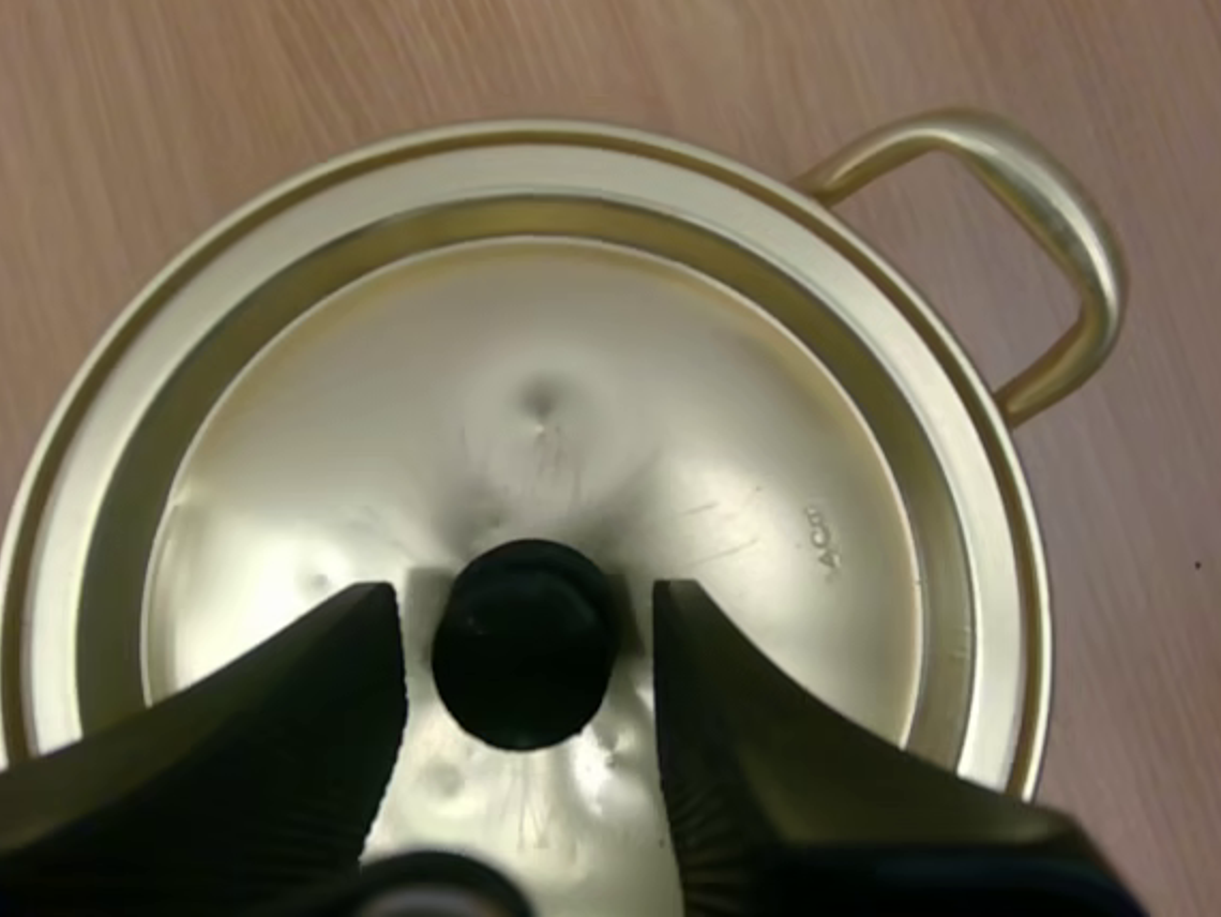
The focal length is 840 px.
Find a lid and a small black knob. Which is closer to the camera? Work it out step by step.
Lid: at (594, 339), depth ≈ 14.8 cm
Small black knob: at (528, 633), depth ≈ 11.6 cm
Compare the depths: 11.6 < 14.8
Answer: small black knob
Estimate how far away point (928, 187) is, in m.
0.216
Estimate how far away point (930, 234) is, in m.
0.216
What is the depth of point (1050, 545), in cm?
21.3
